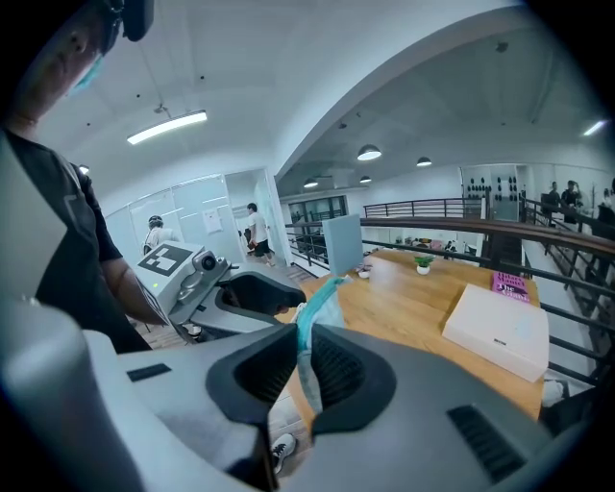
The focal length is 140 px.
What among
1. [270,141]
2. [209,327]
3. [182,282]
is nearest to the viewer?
[209,327]

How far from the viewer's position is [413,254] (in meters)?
0.855

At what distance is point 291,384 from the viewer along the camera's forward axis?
296 millimetres

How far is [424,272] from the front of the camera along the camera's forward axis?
595 millimetres

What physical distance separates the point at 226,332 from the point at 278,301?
71 mm

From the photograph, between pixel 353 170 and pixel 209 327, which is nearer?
pixel 209 327

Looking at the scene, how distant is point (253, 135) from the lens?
8.437 feet

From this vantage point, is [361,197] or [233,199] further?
[361,197]

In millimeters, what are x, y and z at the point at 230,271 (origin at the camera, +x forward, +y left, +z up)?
(174, 99, -26)

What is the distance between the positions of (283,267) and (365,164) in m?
5.884

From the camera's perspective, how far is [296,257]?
368.9 cm

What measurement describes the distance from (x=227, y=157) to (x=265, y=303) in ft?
11.393

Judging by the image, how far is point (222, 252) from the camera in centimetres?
275.8

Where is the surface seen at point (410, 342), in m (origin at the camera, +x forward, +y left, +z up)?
(0.324, -0.297, -0.263)

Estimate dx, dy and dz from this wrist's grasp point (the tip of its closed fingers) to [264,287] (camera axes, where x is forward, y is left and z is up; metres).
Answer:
(0.058, 0.043, 0.010)

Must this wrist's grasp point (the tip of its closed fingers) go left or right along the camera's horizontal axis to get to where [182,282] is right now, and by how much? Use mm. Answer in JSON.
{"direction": "left", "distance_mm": 133}

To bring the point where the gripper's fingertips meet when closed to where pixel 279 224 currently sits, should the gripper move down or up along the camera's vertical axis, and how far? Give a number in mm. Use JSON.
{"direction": "up", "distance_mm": 666}

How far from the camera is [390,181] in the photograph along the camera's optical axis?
578.9cm

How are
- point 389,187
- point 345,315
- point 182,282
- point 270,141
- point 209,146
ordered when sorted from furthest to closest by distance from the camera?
point 389,187 > point 270,141 > point 209,146 > point 345,315 > point 182,282

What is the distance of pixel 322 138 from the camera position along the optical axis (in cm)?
366.7

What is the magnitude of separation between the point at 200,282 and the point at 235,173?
3315mm

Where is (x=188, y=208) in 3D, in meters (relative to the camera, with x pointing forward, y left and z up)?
(2.340, 2.338, 0.855)

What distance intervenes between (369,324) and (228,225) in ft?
10.047

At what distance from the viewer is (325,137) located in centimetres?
362.4

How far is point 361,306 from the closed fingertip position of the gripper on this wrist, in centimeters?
51.4

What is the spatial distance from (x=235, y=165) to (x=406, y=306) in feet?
11.379

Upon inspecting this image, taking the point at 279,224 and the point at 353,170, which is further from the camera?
the point at 353,170
